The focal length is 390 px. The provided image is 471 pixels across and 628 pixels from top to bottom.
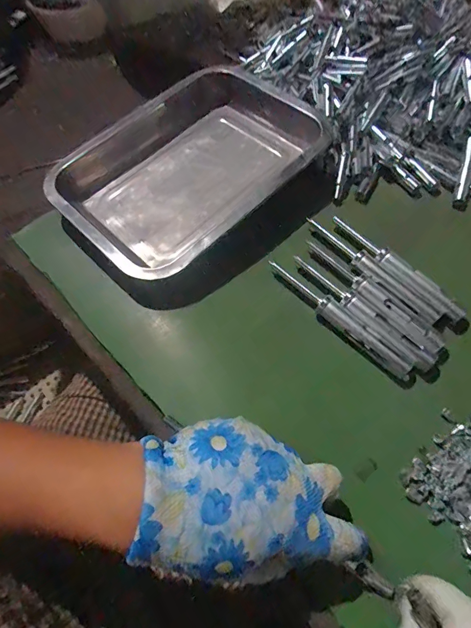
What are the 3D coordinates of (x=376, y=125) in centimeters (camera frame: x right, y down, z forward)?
(14.9, -20.0, 41.0)

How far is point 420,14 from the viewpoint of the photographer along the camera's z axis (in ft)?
1.335

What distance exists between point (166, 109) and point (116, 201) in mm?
121

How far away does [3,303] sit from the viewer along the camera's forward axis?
0.809 m

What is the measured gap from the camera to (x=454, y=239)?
381 mm

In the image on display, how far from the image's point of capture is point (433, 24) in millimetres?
405

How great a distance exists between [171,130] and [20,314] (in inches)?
24.06

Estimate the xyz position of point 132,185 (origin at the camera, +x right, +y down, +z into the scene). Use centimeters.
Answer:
(-11.1, -13.8, 41.5)

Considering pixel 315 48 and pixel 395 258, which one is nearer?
pixel 395 258

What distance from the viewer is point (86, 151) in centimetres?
40.4

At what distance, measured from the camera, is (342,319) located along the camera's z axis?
32.5cm

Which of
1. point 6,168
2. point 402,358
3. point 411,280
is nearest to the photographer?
point 402,358

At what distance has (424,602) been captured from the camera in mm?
216

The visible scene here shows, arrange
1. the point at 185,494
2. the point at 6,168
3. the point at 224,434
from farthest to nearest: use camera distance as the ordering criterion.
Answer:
the point at 6,168
the point at 224,434
the point at 185,494

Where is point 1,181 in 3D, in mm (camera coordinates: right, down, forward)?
(-405, -230, 670)

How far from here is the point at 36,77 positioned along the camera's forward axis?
1.735 feet

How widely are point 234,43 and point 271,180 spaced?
28.4cm

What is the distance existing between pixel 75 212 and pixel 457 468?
15.01 inches

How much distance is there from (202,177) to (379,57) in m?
0.227

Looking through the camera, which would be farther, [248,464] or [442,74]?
[442,74]

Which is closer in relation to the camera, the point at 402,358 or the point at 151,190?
the point at 402,358

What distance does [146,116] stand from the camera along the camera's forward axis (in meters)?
0.421

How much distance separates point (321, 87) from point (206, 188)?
0.550 ft
